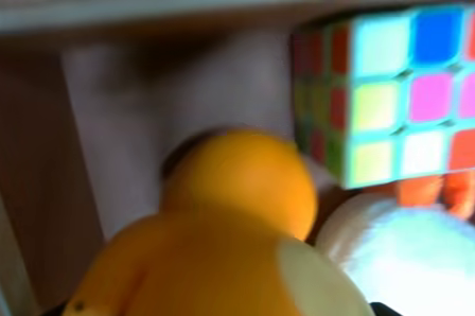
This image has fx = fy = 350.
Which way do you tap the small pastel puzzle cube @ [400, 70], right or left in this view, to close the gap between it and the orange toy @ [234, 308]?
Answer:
left
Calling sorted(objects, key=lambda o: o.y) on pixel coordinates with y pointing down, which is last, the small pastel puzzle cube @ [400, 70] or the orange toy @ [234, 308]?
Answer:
the orange toy
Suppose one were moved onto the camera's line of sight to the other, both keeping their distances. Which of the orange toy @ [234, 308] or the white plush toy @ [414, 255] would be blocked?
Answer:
the white plush toy
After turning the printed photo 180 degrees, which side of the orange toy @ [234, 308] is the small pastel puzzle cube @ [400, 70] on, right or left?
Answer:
left
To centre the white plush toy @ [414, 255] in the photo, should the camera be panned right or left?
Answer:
right
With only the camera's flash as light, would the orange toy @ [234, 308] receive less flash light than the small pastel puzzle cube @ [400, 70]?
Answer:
no
